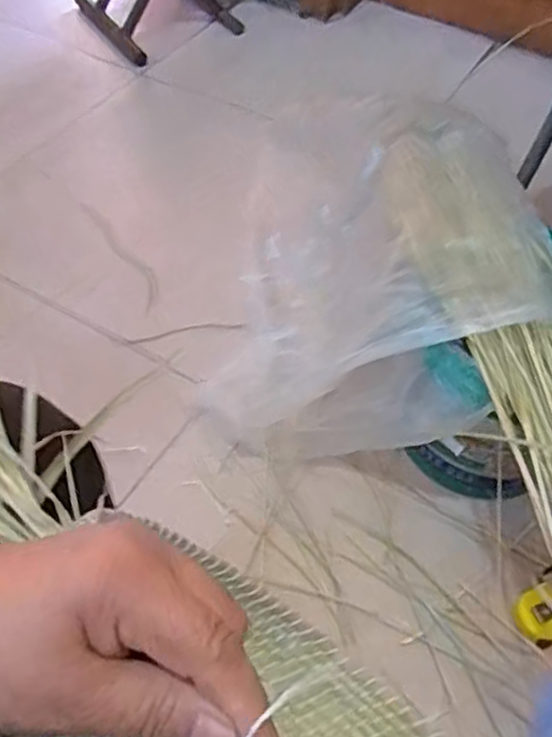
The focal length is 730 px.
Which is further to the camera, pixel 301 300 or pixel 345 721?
pixel 301 300

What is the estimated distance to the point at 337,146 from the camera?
4.049 ft

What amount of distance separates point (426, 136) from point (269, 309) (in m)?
0.341

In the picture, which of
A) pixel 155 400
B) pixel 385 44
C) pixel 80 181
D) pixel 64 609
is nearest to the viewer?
pixel 64 609

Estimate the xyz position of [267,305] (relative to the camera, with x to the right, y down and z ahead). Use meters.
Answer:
(-0.013, -0.097, 1.110)

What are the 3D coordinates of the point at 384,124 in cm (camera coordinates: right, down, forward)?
(17.1, -38.3, 111.0)

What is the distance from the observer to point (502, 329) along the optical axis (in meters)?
0.753

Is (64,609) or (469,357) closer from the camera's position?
(64,609)

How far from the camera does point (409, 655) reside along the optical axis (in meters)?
0.839

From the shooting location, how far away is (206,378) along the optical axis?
41.34 inches

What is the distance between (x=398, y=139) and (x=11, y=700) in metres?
0.929

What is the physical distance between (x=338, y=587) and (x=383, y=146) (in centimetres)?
61.4

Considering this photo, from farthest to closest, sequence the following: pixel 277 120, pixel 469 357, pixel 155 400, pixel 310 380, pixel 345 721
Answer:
pixel 277 120, pixel 155 400, pixel 310 380, pixel 469 357, pixel 345 721

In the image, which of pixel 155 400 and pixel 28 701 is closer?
pixel 28 701

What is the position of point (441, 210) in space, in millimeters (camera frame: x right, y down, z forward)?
(197, -187, 848)

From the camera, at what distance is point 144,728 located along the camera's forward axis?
0.246m

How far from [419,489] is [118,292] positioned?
0.532 meters

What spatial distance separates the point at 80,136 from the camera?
4.892 feet

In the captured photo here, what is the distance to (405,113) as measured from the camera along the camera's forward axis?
1.053 metres

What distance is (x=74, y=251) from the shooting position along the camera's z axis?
5.101ft

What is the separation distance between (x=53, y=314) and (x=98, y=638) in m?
0.960

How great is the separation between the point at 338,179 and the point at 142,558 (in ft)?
3.211

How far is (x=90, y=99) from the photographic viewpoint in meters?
1.572
